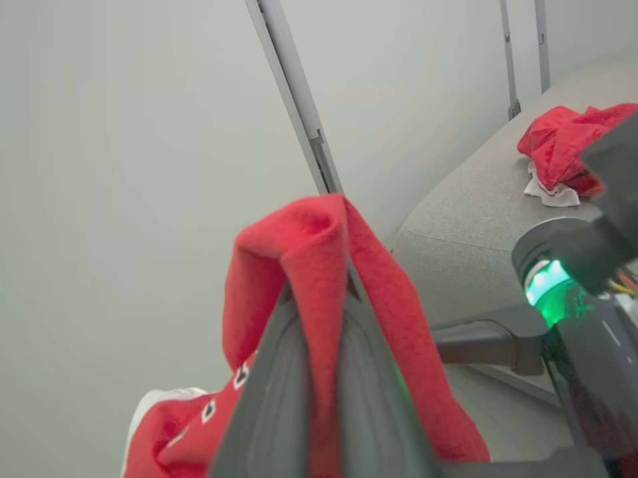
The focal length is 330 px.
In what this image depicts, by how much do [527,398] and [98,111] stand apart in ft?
2.805

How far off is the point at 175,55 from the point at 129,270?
362 millimetres

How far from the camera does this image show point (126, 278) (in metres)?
0.538

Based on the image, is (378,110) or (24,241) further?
(378,110)

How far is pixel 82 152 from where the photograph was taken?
47.2 cm

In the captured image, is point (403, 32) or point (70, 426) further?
point (403, 32)

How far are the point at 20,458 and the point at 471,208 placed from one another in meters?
0.790

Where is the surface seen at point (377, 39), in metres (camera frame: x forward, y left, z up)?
(0.805, -0.150, 0.513)

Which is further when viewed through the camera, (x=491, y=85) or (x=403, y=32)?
(x=491, y=85)

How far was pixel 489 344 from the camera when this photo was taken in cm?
11.5

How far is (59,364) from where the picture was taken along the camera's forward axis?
496 mm

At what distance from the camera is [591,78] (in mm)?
797

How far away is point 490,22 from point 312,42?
90.4 centimetres

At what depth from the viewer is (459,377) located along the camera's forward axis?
0.654 meters

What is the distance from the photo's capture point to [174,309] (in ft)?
1.958

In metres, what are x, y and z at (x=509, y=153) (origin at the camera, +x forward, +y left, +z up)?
(0.592, -0.361, 0.162)

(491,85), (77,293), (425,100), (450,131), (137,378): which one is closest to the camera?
(77,293)

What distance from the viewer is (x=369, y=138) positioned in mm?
849

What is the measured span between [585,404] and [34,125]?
612 mm

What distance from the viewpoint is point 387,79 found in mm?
856

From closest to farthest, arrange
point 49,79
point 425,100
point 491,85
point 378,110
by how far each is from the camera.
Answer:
point 49,79 < point 378,110 < point 425,100 < point 491,85

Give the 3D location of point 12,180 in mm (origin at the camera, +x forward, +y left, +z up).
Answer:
(428, 409, 78)

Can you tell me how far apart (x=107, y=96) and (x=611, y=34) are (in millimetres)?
1487
